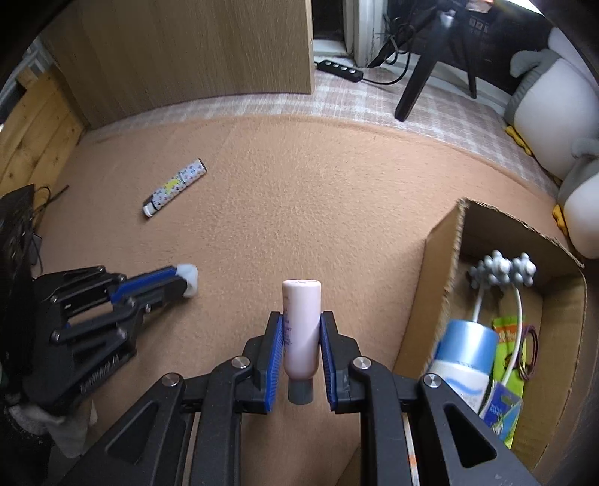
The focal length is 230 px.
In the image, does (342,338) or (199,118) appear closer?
(342,338)

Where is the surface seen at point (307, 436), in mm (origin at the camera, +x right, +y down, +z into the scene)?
(6, 141, 142)

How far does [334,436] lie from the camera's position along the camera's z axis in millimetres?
140

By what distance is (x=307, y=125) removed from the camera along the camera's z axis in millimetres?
222

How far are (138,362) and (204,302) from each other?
10.5 centimetres

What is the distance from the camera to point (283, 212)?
19.5 cm

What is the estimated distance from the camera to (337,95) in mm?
236

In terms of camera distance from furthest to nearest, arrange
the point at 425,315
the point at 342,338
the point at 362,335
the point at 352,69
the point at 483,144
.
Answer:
the point at 352,69
the point at 483,144
the point at 362,335
the point at 425,315
the point at 342,338

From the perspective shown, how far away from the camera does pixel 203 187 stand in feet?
0.705

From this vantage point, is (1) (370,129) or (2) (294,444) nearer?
(2) (294,444)

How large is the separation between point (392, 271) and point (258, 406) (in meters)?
0.141

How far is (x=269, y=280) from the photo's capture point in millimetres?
180

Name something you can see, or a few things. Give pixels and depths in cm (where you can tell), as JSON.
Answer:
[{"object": "chair leg", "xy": [419, 78], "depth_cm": 16.9}, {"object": "pink tube", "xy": [301, 329], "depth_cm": 10.7}, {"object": "wooden cabinet", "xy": [195, 49]}, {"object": "grey roller massager", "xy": [502, 270]}, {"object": "cardboard box", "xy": [442, 269], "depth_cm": 11.6}, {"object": "power strip", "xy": [338, 69], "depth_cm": 24.3}]

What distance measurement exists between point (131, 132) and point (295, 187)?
0.338 metres

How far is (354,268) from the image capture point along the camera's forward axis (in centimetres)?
17.5

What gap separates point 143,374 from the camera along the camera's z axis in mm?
169

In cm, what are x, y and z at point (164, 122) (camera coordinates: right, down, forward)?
(-21.0, -21.1, 26.9)

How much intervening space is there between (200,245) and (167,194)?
76 millimetres
